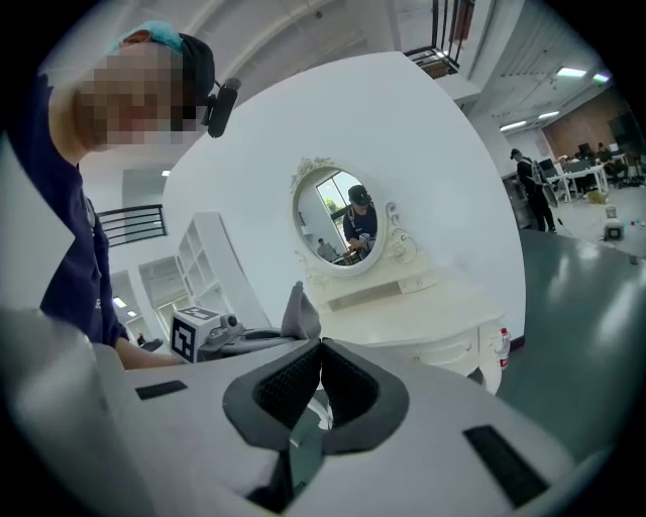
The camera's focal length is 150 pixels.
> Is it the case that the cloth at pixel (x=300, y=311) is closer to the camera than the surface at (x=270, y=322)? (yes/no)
yes
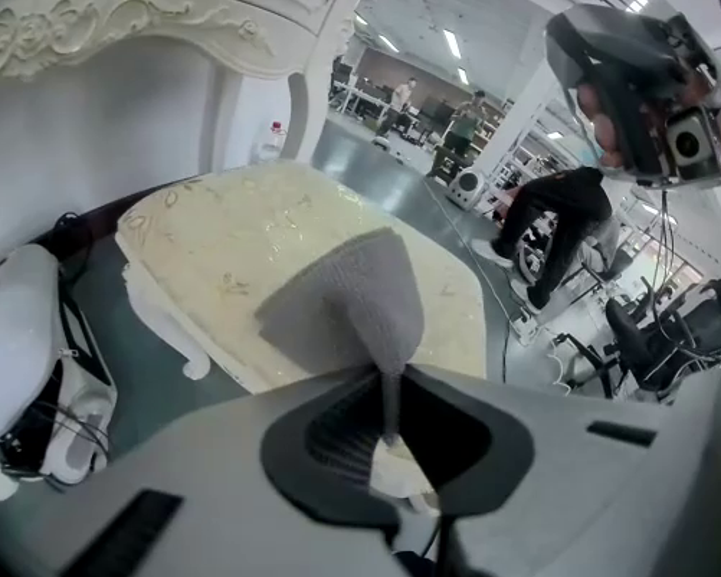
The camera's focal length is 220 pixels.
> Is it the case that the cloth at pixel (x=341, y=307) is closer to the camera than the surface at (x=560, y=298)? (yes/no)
yes
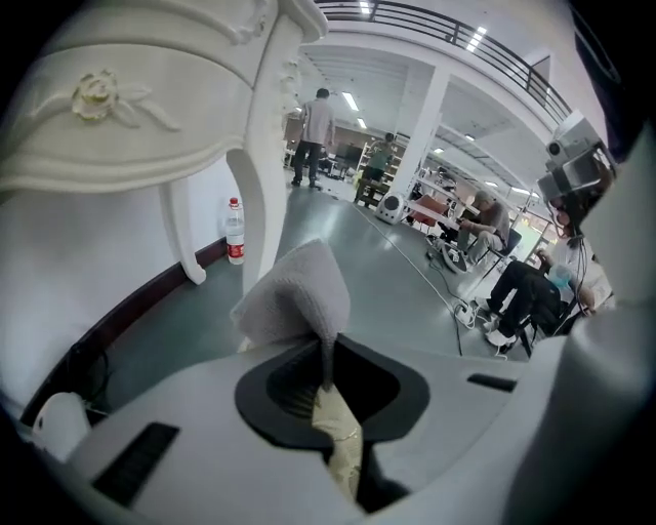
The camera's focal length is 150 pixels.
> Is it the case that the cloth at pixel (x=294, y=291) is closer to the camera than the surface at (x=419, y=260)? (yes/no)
yes
